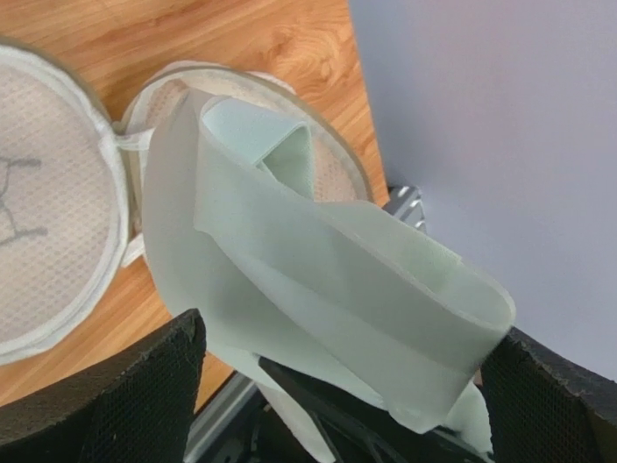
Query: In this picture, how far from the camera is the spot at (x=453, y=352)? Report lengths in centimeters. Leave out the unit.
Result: 12.4
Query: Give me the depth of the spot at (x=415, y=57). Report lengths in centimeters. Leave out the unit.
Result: 55.7
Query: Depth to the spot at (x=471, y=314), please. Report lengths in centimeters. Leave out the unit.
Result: 12.6
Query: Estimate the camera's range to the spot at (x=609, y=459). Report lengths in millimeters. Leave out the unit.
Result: 70
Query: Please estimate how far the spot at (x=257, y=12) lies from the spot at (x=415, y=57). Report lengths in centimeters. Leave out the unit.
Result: 19.6
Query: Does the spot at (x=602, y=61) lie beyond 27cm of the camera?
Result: Yes.
